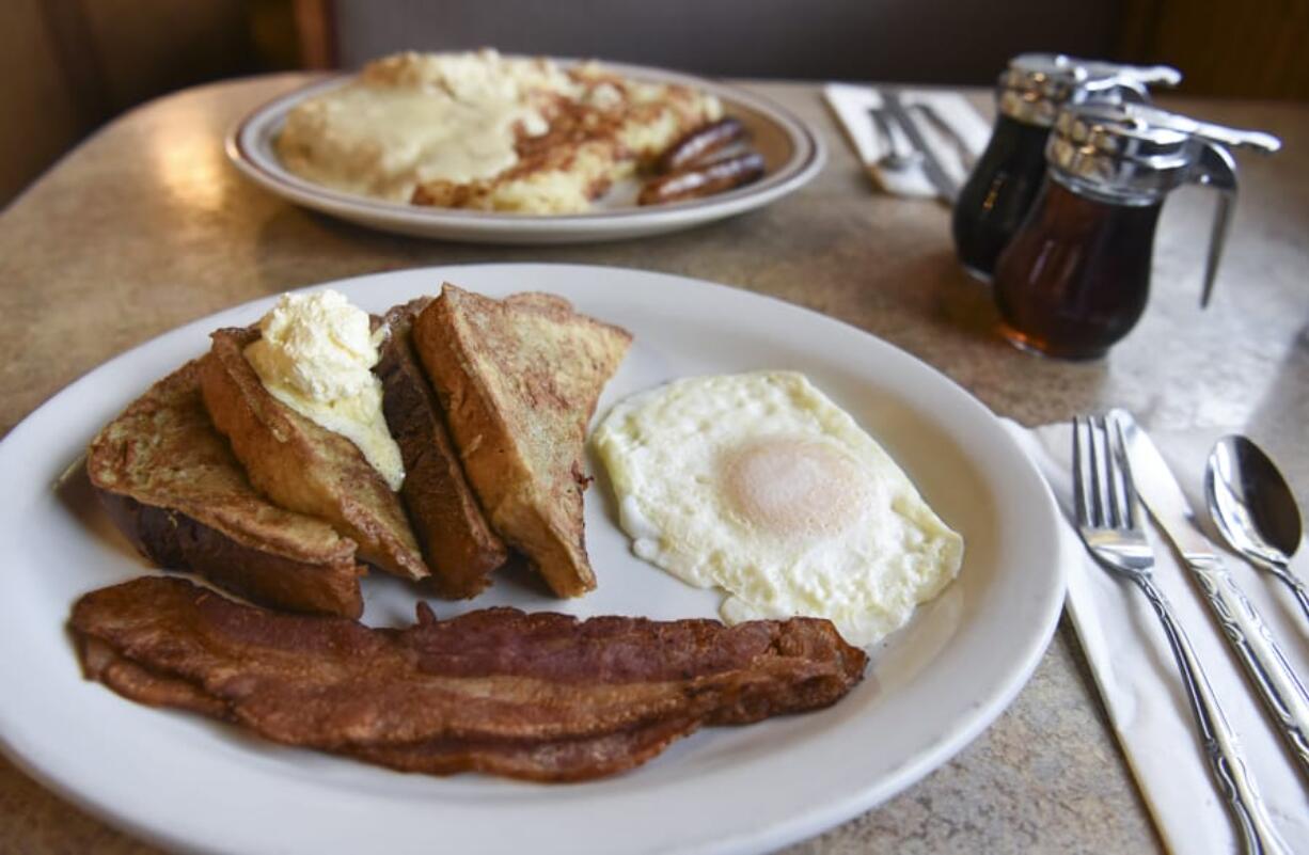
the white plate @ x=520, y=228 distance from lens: 58 centimetres.
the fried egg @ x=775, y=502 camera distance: 44 centimetres.
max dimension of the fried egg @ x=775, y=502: 14 centimetres.
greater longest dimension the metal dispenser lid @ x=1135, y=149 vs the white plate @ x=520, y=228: The white plate.
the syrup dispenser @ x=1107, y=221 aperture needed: 9 centimetres.
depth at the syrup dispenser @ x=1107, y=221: 52 centimetres.
